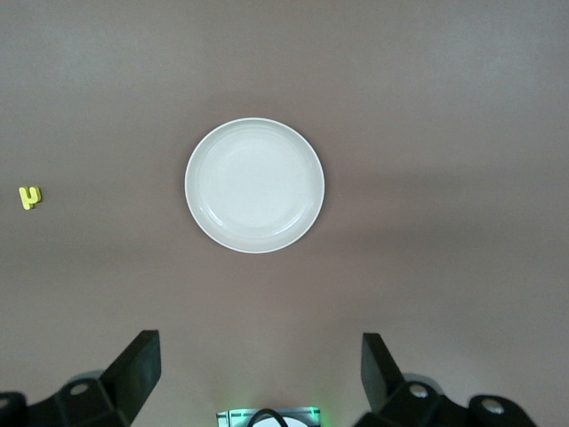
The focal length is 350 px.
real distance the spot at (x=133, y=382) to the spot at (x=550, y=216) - 25.3 in
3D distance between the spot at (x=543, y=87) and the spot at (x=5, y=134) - 29.9 in
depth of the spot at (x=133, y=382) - 4.9 in
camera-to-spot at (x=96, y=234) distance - 20.7 in
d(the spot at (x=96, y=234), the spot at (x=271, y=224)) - 10.6 in
